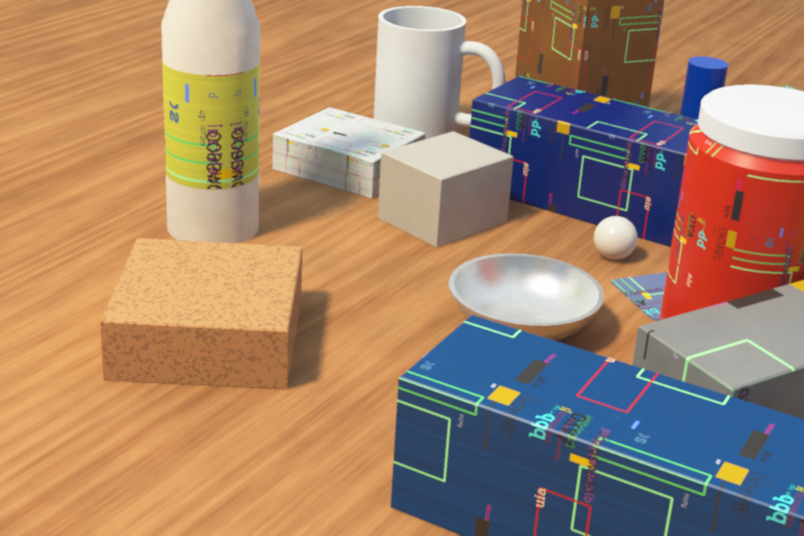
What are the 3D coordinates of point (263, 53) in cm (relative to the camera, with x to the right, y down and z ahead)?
(-12.8, -19.8, 120.8)

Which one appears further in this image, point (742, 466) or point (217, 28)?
point (217, 28)

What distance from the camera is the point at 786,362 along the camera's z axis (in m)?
0.60

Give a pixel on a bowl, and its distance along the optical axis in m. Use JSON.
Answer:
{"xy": [527, 293], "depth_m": 0.792}

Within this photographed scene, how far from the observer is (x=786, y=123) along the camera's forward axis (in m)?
0.67

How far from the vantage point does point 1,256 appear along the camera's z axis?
81.2cm

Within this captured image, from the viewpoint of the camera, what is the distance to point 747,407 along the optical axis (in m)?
0.57

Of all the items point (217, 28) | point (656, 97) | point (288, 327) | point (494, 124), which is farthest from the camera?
point (656, 97)

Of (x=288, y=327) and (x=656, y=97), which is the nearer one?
(x=288, y=327)

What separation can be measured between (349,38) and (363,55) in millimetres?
56

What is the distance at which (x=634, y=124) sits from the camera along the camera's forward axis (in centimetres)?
89.2

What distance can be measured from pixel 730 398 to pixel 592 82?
1.419 feet

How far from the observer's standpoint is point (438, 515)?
23.31 inches

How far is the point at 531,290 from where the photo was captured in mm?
793

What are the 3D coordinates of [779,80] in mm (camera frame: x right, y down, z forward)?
(351, -174, 1219)

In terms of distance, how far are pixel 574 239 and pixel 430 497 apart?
0.33 m

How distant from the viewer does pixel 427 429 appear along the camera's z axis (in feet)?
1.89

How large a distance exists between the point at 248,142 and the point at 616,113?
0.26 metres
